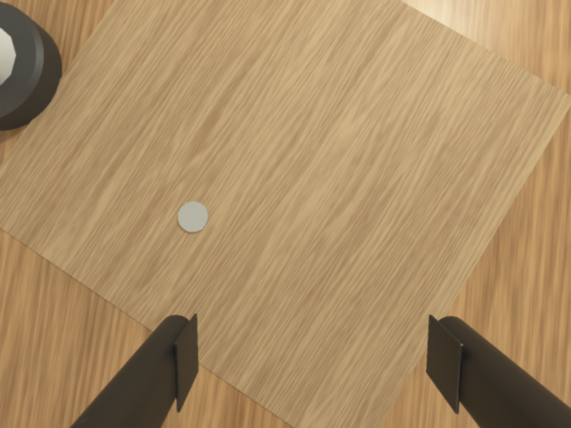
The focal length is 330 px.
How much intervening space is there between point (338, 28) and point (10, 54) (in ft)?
0.75

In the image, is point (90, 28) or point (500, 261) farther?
point (90, 28)

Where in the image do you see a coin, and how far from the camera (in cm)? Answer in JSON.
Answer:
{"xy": [193, 216], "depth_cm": 23.3}

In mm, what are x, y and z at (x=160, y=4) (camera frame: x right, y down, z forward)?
(-95, -159, 248)

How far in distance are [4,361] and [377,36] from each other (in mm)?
356

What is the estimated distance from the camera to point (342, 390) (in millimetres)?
222

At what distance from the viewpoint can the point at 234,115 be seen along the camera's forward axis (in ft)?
0.79

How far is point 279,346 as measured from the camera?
0.23m

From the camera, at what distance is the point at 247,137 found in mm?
238

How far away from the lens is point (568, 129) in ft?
0.76

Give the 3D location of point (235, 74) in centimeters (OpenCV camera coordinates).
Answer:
(-3.7, -10.4, 24.2)

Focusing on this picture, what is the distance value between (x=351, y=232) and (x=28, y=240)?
23.3cm

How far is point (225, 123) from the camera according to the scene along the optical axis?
239 mm

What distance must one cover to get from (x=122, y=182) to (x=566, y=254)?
12.47 inches

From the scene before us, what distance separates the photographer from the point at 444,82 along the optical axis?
23.6 centimetres

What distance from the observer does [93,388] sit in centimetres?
22.9
